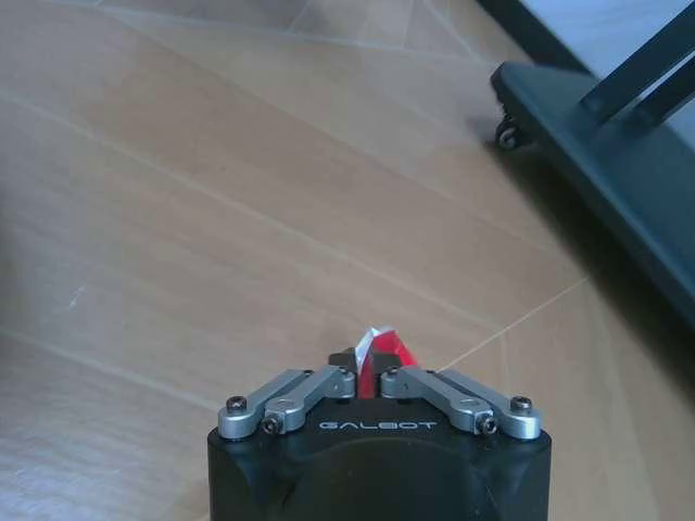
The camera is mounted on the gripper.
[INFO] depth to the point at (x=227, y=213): 29.9 centimeters
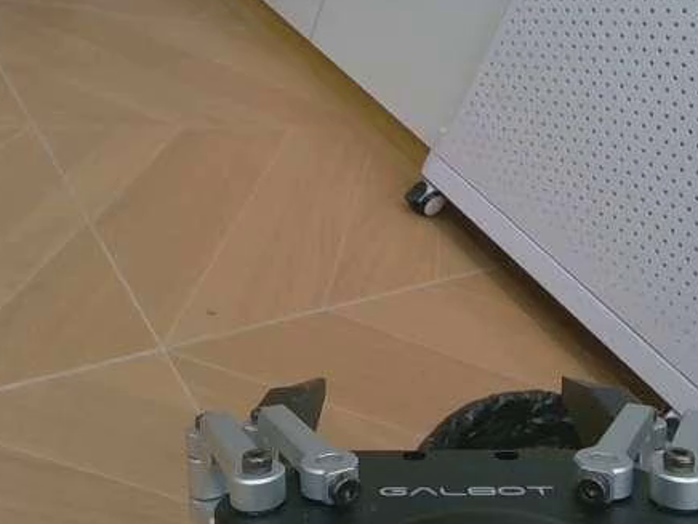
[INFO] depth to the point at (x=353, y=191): 99.9 centimeters
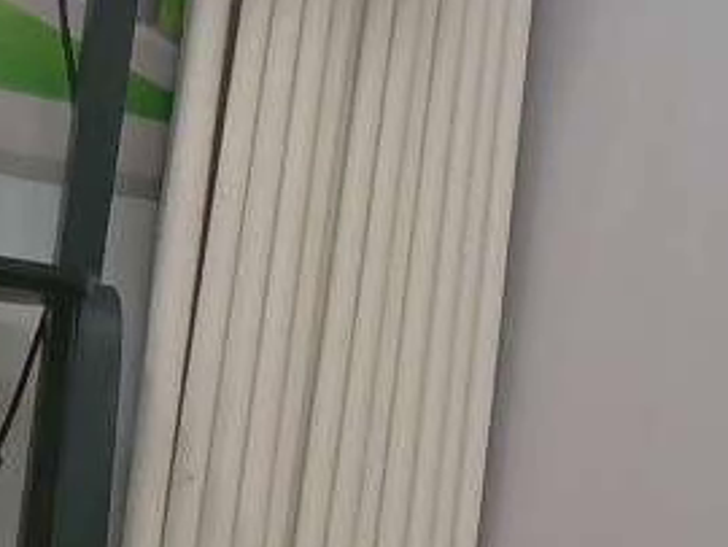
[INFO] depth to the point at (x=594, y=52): 113.6 centimeters
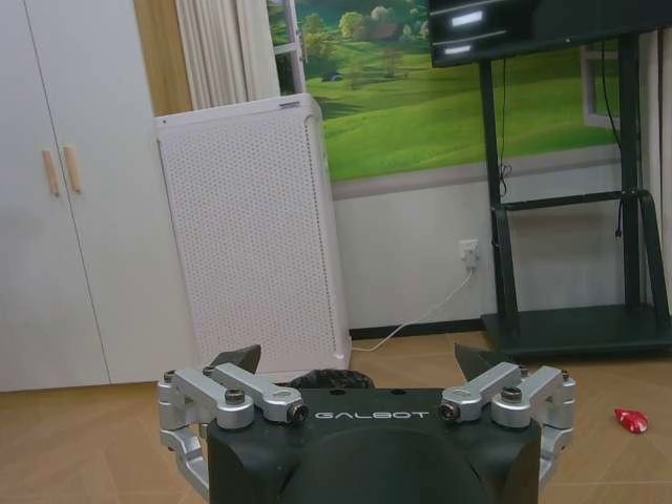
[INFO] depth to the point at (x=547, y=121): 176.8 centimeters
